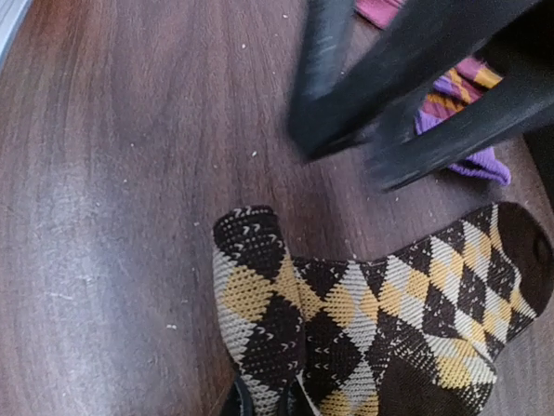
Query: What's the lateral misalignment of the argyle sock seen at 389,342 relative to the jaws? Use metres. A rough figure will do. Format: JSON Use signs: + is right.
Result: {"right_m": 0.05}
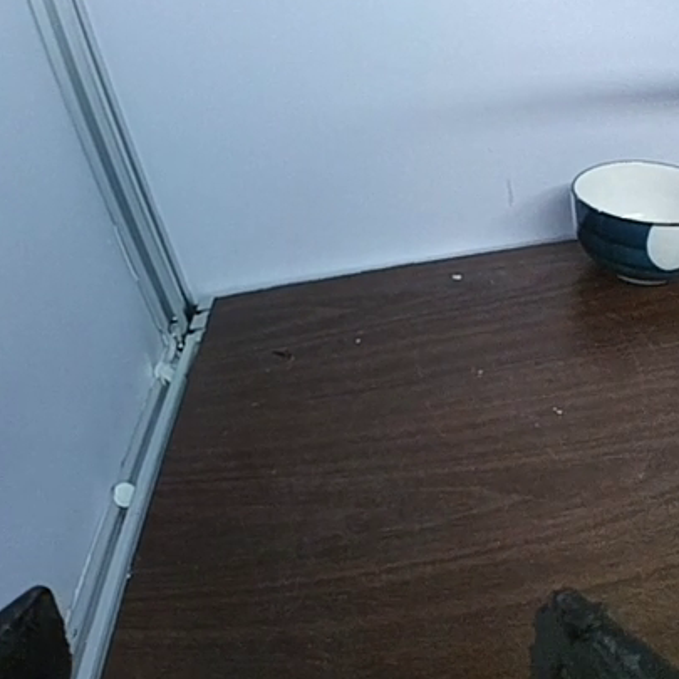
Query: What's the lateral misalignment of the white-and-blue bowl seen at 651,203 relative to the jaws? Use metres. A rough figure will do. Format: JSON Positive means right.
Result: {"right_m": 0.27}
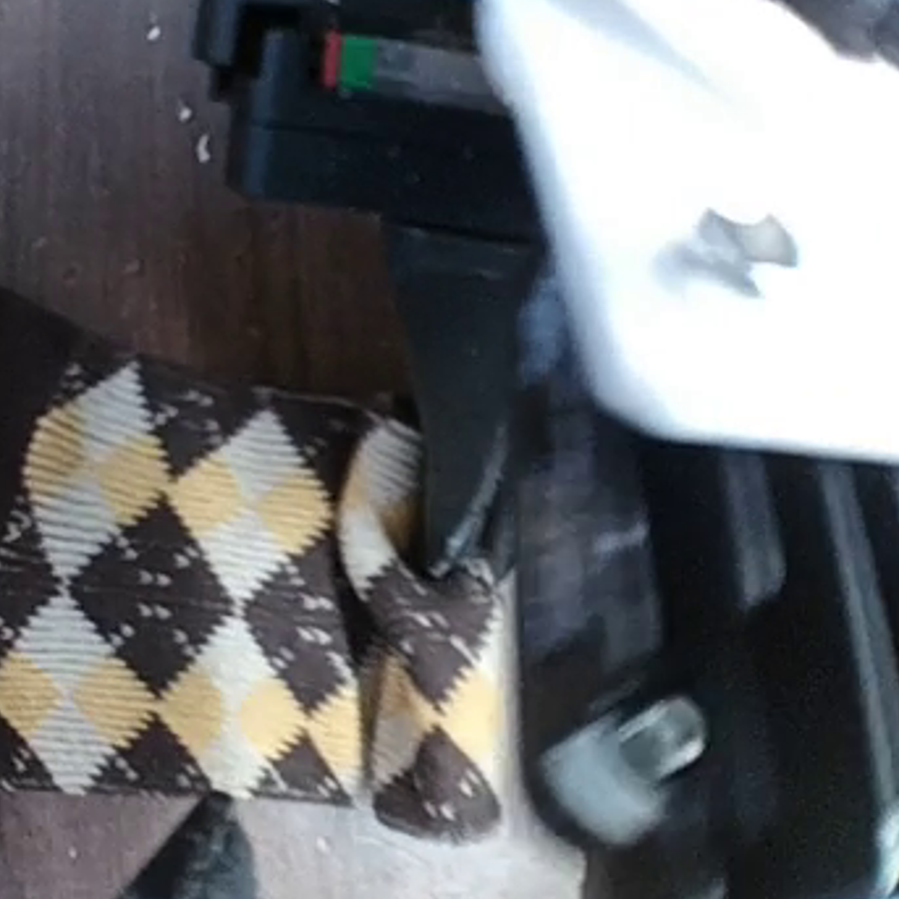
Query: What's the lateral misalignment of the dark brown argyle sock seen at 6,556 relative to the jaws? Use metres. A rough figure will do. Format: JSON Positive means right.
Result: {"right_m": -0.07}
